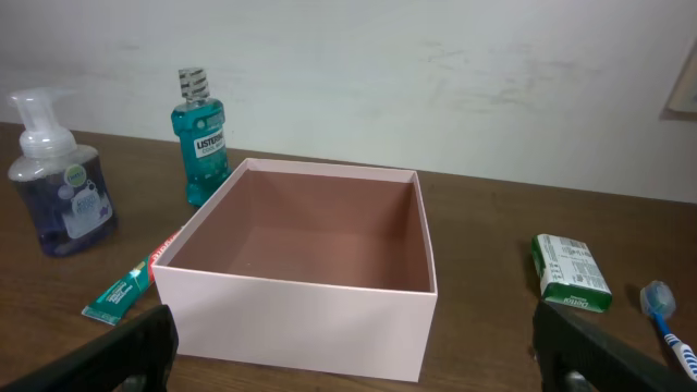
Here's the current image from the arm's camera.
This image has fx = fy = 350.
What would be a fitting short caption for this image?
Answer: Open pink box among toiletries
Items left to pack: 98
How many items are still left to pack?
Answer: 98 items
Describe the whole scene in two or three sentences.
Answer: An open, empty pale pink box sits on a dark brown wooden surface against a whitish wall, with black gripper fingers reaching in from the bottom edge. To the left are a pump bottle of purple-blue liquid, a teal Listerine bottle and a green and red tube partly behind the box. To the right are a green and white packet and a blue and white toothbrush with a clear head cover.
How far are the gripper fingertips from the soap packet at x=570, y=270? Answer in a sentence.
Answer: The soap packet at x=570, y=270 is located 34.0 cm from the end effector's fingertips.
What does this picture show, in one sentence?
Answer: It shows an empty pale pink box on a brown wooden table, surrounded by toiletries such as mouthwash, a pump bottle, a tube, a green and white packet and a toothbrush.
